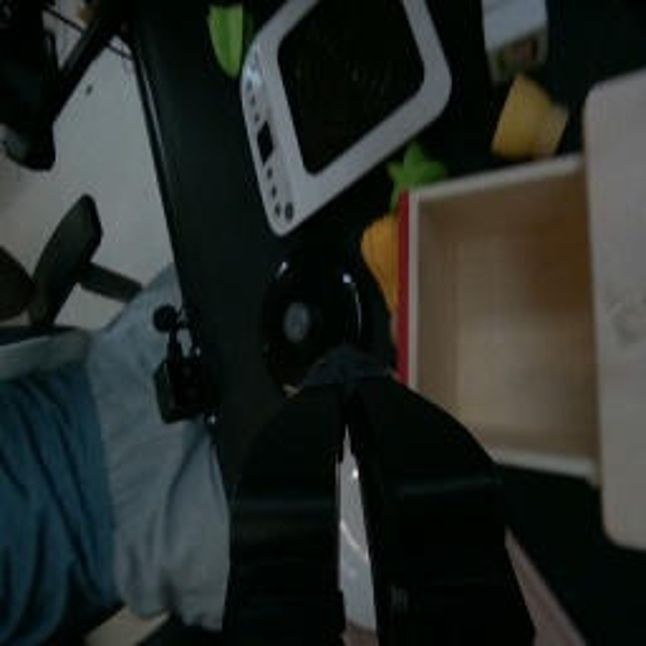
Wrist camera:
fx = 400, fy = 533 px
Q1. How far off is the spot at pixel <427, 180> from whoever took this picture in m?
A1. roughly 0.308 m

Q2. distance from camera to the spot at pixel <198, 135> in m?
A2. roughly 0.467 m

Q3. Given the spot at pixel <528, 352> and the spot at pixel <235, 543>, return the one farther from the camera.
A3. the spot at pixel <528, 352>

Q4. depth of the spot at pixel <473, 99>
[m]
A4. roughly 0.307 m

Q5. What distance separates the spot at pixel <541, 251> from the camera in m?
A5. roughly 0.270 m

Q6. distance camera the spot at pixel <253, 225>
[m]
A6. roughly 0.411 m

